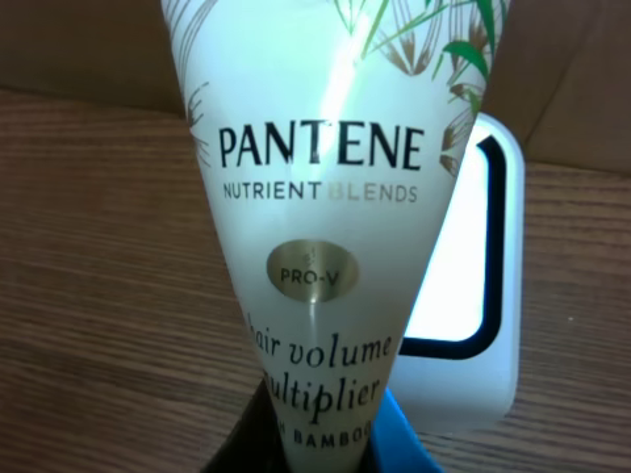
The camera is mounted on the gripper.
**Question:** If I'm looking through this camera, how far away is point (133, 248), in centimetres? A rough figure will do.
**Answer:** That's 25 cm.

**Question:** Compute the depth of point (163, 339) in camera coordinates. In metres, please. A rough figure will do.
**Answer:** Around 0.22 m.

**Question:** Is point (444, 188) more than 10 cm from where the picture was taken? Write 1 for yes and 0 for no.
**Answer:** 0

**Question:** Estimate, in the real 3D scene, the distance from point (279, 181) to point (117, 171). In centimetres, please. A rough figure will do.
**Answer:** They're about 24 cm apart.

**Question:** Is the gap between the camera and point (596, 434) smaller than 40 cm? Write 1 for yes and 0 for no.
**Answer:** 1

